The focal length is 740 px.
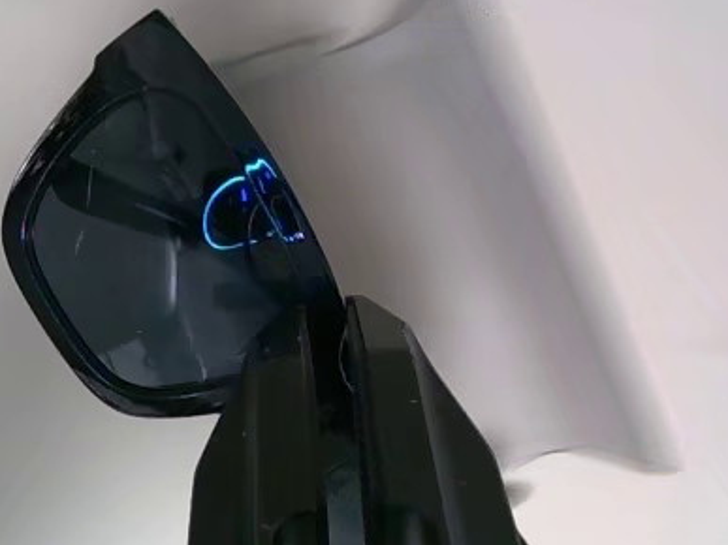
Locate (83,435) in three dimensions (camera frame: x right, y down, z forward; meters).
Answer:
(-0.078, 0.046, 0.198)

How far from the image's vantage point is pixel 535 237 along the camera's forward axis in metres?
0.27

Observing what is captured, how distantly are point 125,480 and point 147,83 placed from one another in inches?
4.88

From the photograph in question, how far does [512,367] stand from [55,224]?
17.2 cm

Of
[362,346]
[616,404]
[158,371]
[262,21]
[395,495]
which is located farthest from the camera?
[616,404]

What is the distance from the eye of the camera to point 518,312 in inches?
10.17

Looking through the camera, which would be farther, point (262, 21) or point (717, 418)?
point (717, 418)

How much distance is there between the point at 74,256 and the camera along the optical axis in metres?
0.13

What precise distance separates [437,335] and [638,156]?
11.0cm

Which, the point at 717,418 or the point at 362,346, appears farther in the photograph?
the point at 717,418

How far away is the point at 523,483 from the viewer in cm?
25.2

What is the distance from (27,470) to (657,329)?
220 millimetres

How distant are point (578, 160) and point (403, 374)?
19.2 cm

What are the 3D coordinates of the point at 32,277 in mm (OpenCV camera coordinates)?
(-58, 1, 124)

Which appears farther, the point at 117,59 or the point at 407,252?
the point at 407,252

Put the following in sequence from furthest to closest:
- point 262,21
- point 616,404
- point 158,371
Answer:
1. point 616,404
2. point 262,21
3. point 158,371

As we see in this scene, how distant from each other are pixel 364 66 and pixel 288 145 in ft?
0.13

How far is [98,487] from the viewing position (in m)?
0.20

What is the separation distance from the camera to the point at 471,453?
94mm

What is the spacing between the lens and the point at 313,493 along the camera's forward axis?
0.280ft

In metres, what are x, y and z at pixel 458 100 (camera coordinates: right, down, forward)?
(0.031, -0.059, 0.259)

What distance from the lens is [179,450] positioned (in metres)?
0.21

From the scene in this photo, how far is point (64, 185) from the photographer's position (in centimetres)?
12.2
